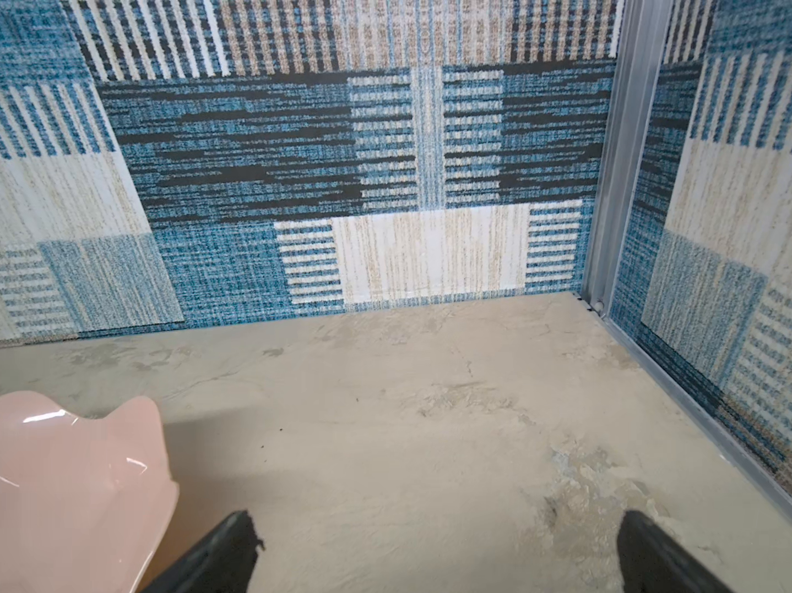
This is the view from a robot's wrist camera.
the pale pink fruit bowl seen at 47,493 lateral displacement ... Left: 251 millimetres.
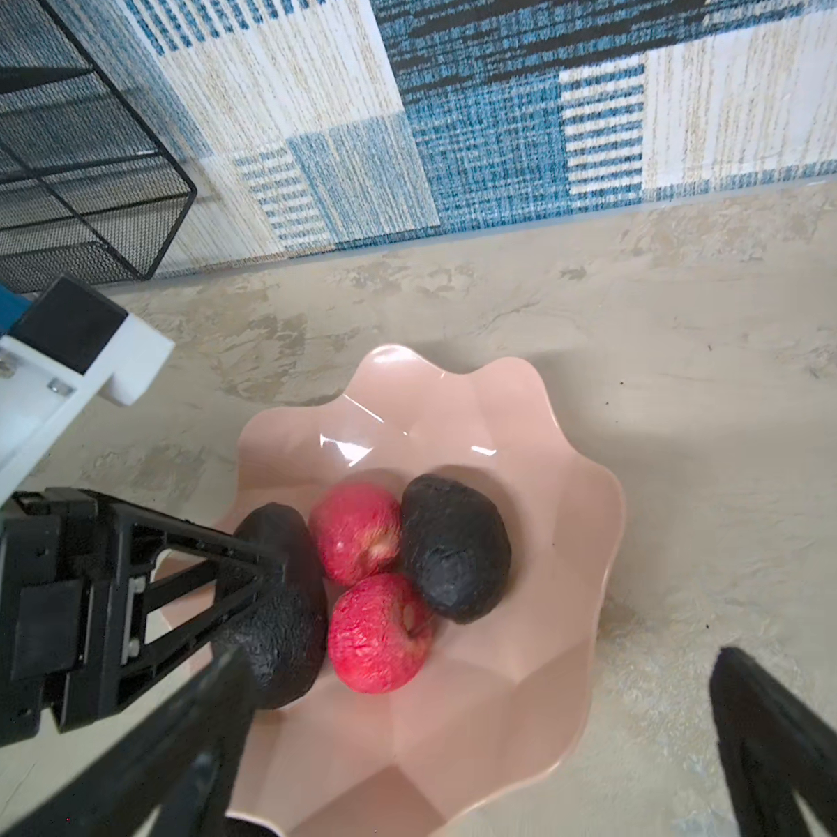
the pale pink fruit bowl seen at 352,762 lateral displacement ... Left: 60 millimetres.
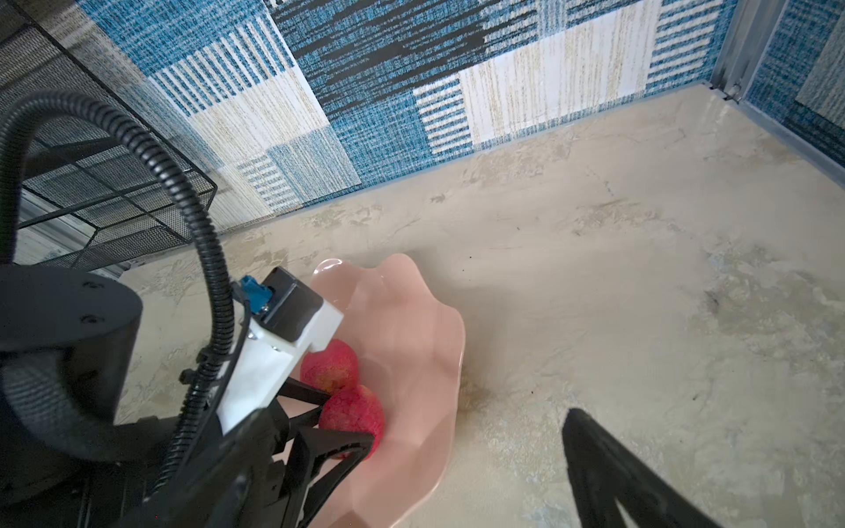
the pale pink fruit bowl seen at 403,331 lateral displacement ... Left: 12 millimetres.
